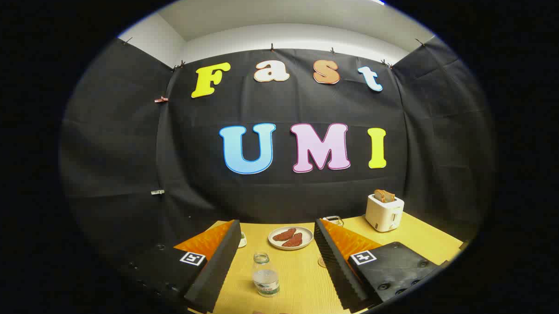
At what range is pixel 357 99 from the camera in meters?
0.89

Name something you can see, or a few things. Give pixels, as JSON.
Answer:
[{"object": "yellow wooden table", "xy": [299, 283]}]

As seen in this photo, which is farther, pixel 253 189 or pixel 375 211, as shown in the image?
pixel 253 189

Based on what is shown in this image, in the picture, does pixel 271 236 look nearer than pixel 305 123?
Yes

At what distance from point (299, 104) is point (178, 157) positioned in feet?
2.77

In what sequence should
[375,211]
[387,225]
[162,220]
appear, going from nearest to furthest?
[387,225] → [375,211] → [162,220]

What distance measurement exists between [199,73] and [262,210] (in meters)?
1.17

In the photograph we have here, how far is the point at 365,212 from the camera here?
82.7cm

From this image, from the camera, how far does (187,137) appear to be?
2.675ft

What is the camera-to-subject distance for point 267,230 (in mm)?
702

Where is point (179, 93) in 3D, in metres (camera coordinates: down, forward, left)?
(-0.533, 0.825, 0.725)

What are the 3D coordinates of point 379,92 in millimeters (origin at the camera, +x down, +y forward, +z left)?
(-599, 912, -789)

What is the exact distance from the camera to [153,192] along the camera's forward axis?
0.68 meters

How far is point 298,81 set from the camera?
2.869 feet

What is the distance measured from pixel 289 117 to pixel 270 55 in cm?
61.6

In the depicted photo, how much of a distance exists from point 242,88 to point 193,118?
0.38 m

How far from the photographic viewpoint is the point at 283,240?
58.5cm

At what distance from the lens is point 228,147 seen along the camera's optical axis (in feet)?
2.68
